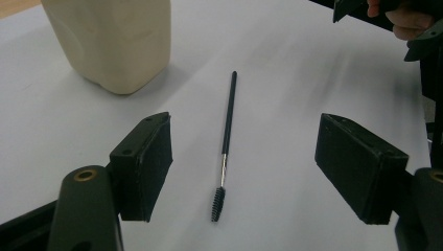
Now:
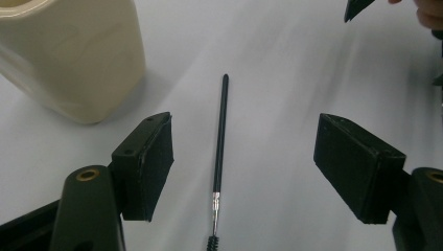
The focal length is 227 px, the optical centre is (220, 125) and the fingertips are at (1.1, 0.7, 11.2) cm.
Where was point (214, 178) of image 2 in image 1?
[223, 142]
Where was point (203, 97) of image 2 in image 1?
[214, 88]
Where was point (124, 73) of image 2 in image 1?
[154, 57]
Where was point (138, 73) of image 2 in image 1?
[163, 62]
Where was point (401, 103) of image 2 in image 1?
[389, 106]
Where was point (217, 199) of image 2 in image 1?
[225, 159]
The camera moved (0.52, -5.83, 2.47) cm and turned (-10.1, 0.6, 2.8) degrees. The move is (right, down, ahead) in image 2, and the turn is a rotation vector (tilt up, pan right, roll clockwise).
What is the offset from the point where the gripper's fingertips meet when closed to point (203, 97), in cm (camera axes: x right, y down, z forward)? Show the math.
In image 1: (214, 88)
Lens distortion: small
Without the rotation = (214, 88) rotated by (10.1, -0.6, -2.8) degrees = (208, 46)
Disparity in y = 46 - 97 = -51 px
Pixels from centre = 46 - 125 = -79 px
Depth = (focal length * move down - pixels from centre * move ahead) / disparity = (227 * (-5.83) - (-79) * 2.47) / (-51) = (-1323.41 - (-195.13)) / (-51) = -1128.28 / (-51) = 22.1 cm
Right of the camera = (x - centre x) * depth / focal length = (203 - 220) * 22.1 / 227 = -1.7 cm
Down from the camera = (y - centre y) * depth / focal length = (97 - 125) * 22.1 / 227 = -2.7 cm
From the fingertips = (right, down, depth) - fingertips = (-1.7, -2.7, 22.1) - (1.1, 0.7, 11.2) = (-2.8, -3.4, 10.9) cm
Between the fingers? no
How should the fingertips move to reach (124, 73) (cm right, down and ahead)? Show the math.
In image 1: (154, 57)
Lens distortion: small
Without the rotation = (154, 57) rotated by (10.1, -0.6, -2.8) degrees = (142, 14)
Disparity in y = 14 - 73 = -59 px
Pixels from centre = 14 - 125 = -111 px
Depth = (focal length * move down - pixels from centre * move ahead) / disparity = (227 * (-5.83) - (-111) * 2.47) / (-59) = (-1323.41 - (-274.17)) / (-59) = -1049.24 / (-59) = 17.8 cm
Right of the camera = (x - centre x) * depth / focal length = (124 - 220) * 17.8 / 227 = -7.5 cm
Down from the camera = (y - centre y) * depth / focal length = (73 - 125) * 17.8 / 227 = -4.1 cm
From the fingertips = (right, down, depth) - fingertips = (-7.5, -4.1, 17.8) - (1.1, 0.7, 11.2) = (-8.6, -4.8, 6.6) cm
Between the fingers? no
